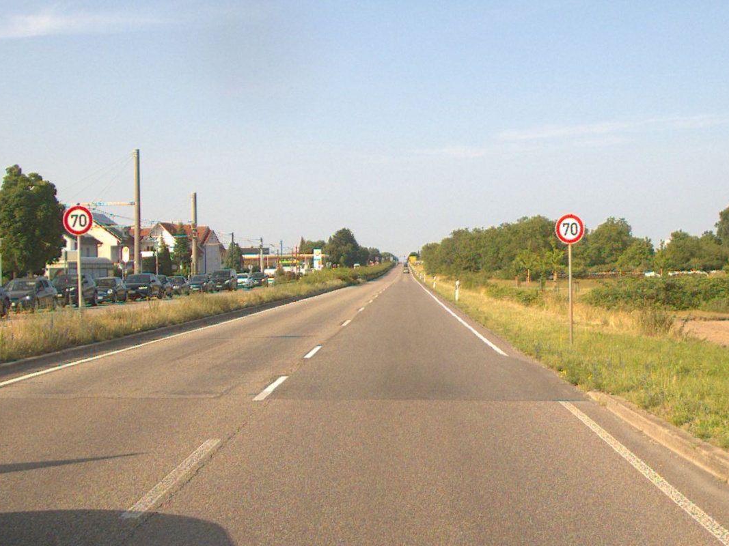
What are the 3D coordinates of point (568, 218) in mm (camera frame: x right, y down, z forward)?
(4245, -1073, 22672)

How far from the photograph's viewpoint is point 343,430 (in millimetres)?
10798

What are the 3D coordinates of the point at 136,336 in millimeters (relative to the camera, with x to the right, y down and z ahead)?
(-4817, 1287, 23857)

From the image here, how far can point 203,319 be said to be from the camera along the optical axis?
32.0 m

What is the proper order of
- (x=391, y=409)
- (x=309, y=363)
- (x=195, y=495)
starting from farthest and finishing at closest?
(x=309, y=363), (x=391, y=409), (x=195, y=495)

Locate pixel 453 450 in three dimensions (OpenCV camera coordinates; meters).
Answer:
(0.78, 1.49, 9.65)

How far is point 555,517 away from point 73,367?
39.8ft

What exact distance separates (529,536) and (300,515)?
152 centimetres

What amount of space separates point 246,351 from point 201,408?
8.78 meters

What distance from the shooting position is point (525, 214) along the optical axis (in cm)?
2251

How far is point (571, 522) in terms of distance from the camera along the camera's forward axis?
684 cm

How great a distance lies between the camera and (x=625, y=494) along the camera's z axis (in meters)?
7.70

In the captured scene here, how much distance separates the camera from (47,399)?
1335 cm

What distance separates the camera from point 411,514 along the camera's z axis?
7.18 metres

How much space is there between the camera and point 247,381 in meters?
15.5

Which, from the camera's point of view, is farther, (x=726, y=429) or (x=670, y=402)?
(x=670, y=402)

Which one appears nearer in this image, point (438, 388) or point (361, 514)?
point (361, 514)

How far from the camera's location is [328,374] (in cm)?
1677

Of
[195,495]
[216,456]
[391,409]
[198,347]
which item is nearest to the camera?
[195,495]

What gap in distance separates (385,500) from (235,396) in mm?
6219

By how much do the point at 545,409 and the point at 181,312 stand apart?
19.5 metres

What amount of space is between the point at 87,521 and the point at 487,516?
249 centimetres

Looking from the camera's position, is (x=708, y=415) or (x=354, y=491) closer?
(x=354, y=491)
